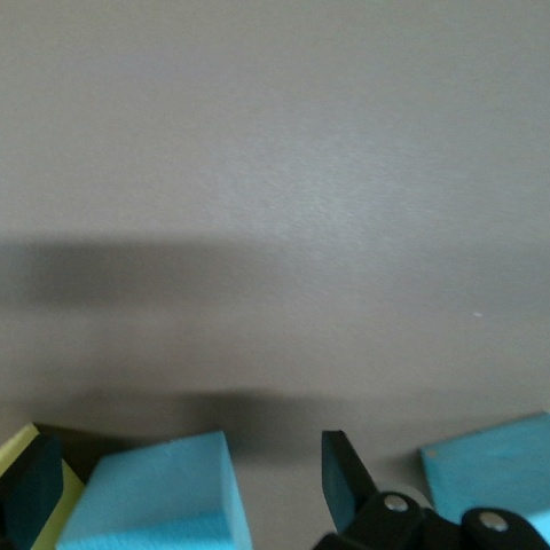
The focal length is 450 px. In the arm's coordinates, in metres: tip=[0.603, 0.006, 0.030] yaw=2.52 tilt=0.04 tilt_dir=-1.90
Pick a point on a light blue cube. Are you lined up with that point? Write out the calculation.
Light blue cube: pixel (159, 505)
Where the gripper would land: (197, 403)
Gap right in the picture ≈ -0.011 m
Gap up in the picture ≈ -0.019 m
Picture right, in the arm's axes = (cos(yaw), sin(yaw)) = (cos(2.52), sin(2.52)) = (-0.813, 0.582)
Picture up, in the arm's axes = (-sin(yaw), cos(yaw)) = (-0.582, -0.813)
Move = gap right * picture right + gap up * picture up = -0.011 * (-0.813, 0.582) + (-0.019) * (-0.582, -0.813) = (0.020, 0.009) m
Target = tip + move = (0.603, 0.006) + (0.020, 0.009) = (0.623, 0.015) m
Length of the move = sqrt(0.020^2 + 0.009^2) = 0.022 m
Lined up (within 0.02 m)? 0.022 >= 0.02, so no
